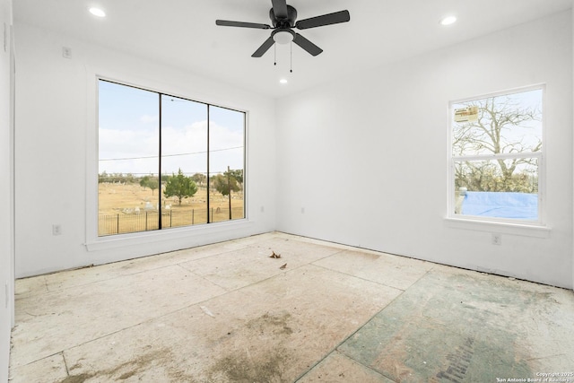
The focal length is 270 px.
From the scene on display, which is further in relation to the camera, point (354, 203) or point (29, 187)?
point (354, 203)

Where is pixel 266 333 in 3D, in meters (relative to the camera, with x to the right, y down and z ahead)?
(-0.16, 1.11, 2.11)

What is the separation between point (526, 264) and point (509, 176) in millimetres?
1083

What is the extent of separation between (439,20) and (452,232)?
8.84ft

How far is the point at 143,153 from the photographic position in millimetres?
4316

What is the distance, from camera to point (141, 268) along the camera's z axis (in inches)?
142

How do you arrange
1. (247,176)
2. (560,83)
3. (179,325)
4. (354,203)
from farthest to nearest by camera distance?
1. (247,176)
2. (354,203)
3. (560,83)
4. (179,325)

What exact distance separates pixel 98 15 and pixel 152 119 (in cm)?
155

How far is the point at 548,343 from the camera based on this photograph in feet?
6.46

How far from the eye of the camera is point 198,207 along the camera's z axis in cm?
505

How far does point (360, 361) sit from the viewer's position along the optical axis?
179cm

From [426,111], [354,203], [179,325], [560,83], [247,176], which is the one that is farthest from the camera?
[247,176]

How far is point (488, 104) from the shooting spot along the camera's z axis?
3.56 metres

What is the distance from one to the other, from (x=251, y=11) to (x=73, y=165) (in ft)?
9.82

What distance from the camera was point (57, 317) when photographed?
7.60 feet

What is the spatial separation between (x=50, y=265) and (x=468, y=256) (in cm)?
542

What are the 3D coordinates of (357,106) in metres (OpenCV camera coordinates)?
(1.24, -1.50, 4.74)

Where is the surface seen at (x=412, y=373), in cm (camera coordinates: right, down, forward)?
(78, 113, 167)

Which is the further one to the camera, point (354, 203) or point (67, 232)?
point (354, 203)

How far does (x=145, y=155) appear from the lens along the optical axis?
434cm

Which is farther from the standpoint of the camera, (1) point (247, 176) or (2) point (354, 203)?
(1) point (247, 176)

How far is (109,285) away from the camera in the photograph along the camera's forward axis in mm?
3027

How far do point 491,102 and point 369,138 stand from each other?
5.46ft
